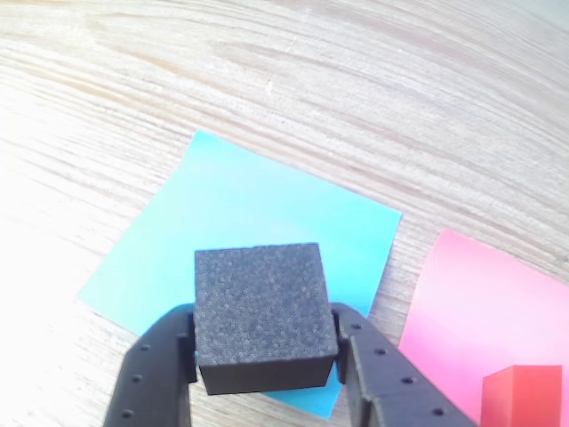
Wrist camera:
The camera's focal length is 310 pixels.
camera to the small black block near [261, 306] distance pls The small black block near [261, 306] sits about 112 mm away.
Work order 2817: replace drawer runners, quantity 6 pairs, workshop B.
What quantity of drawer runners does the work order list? 6 pairs
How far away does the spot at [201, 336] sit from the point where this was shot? Somewhere near 105 mm.
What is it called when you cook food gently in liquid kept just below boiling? Simmering
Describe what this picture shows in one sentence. A gripper holds a dark block above a blue paper square, with a red block on a pink paper to the right.
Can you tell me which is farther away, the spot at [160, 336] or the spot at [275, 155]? The spot at [275, 155] is the more distant one.
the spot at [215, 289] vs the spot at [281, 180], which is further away The spot at [281, 180] is further.
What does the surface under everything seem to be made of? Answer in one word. Wood
